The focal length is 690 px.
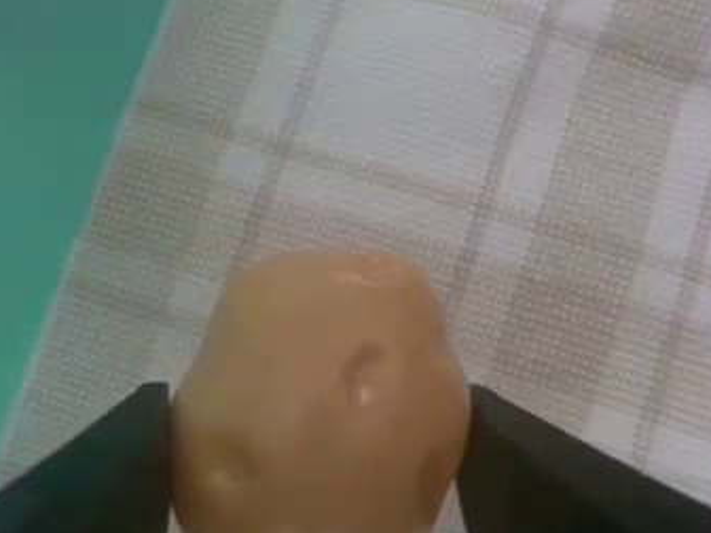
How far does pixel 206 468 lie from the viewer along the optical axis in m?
0.089

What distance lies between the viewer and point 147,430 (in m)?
0.078

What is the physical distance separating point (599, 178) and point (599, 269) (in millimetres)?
17

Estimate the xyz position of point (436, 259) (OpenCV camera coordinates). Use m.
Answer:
(0.014, -0.001, 0.130)

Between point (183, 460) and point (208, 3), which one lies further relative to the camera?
point (208, 3)

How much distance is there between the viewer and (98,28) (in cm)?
12.9

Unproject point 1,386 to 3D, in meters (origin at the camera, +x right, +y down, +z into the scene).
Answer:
(-0.065, 0.022, 0.118)

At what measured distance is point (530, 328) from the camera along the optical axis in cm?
13.0

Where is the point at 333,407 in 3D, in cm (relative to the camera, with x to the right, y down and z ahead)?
(-0.3, 1.8, 8.9)

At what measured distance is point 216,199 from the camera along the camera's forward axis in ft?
0.418

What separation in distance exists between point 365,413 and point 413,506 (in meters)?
0.016

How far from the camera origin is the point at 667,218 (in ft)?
0.444

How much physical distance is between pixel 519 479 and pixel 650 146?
0.255 ft

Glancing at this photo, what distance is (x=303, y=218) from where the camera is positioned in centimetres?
12.9

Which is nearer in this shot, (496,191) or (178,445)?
(178,445)

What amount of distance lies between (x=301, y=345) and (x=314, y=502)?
2.1 cm

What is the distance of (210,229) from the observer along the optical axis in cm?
12.7

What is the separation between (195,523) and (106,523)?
28 millimetres

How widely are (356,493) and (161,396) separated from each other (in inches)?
1.15

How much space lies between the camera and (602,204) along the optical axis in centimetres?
13.5

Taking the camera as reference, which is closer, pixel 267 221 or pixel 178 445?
pixel 178 445
